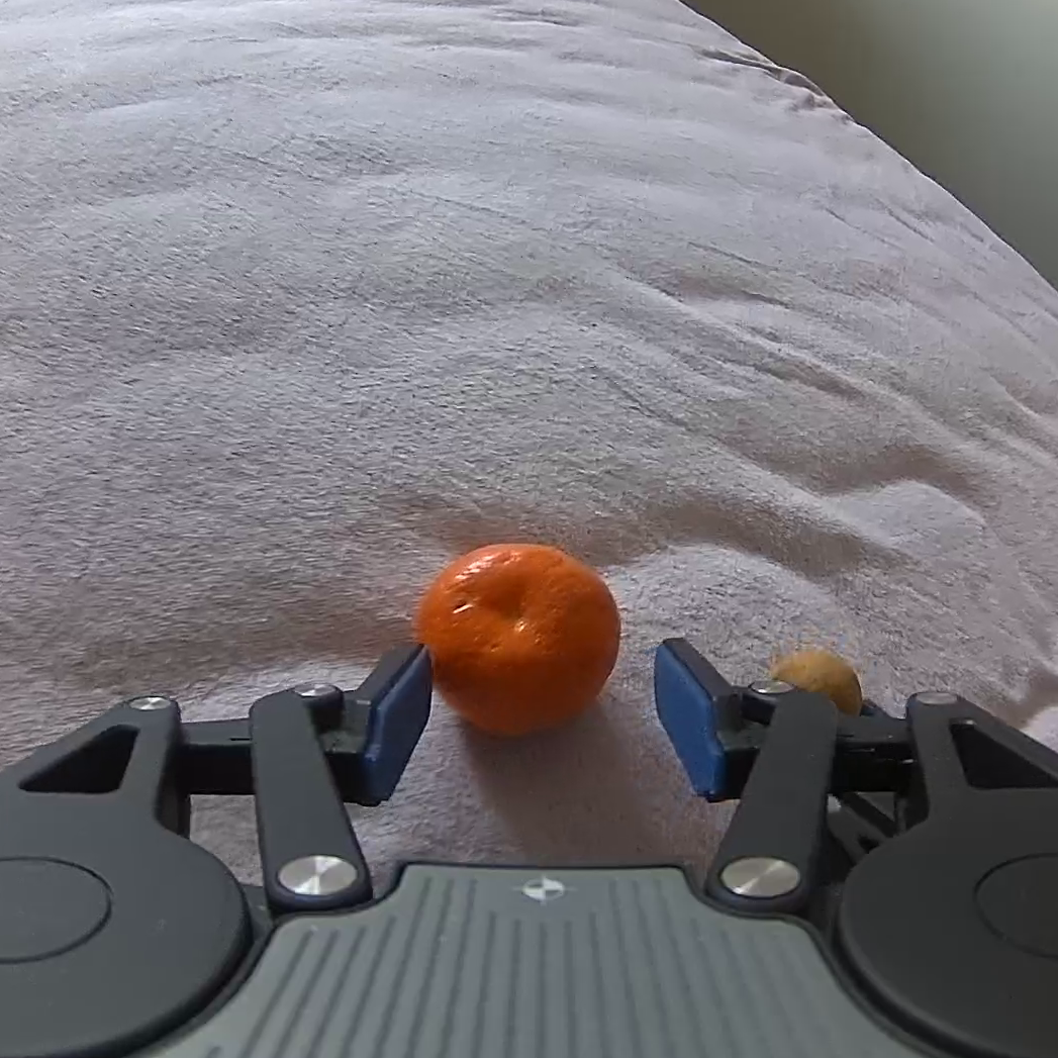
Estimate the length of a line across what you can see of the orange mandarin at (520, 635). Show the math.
True size: about 4.4 cm
Opposite edges: (488, 545), (554, 728)
Size in pixels = sqrt((554 - 488)^2 + (728 - 545)^2) = 195 px
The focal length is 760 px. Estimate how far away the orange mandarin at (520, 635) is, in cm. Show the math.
Distance from the camera = focal length * true size / size in pixels = 760 * 4.4 / 195 = 17.1 cm
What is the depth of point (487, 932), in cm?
5.6
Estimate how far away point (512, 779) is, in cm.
17.2
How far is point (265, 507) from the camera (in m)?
0.199
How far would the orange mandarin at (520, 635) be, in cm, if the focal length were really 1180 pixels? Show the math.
Distance from the camera = focal length * true size / size in pixels = 1180 * 4.4 / 195 = 26.6 cm
